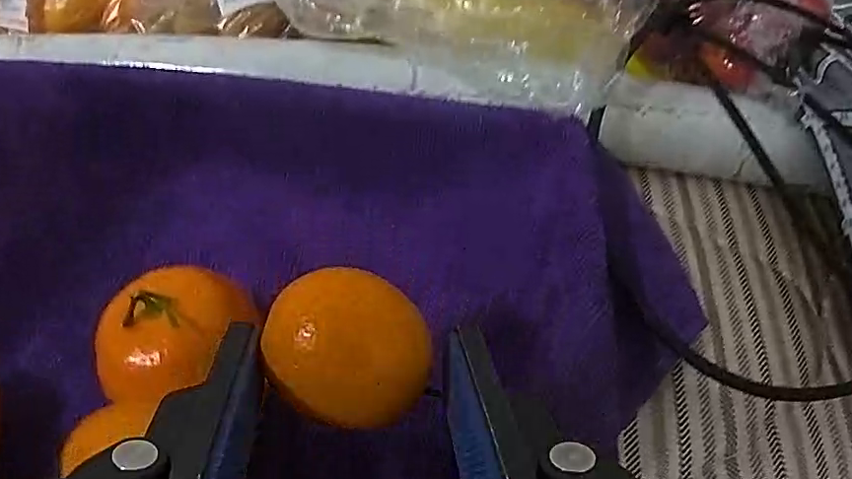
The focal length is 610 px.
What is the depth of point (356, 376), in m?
0.105
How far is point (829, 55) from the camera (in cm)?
18.9
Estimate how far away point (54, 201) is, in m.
0.208
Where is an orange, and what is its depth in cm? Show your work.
Location: (344, 345)
Edges: (267, 322), (428, 373)
Apparent span = sqrt((428 - 267)**2 + (373 - 322)**2) = 169 px
True span ~ 3.2 cm
Distance from the camera = focal length * true span / apparent span = 610 * 3.2 / 169 = 11.6 cm
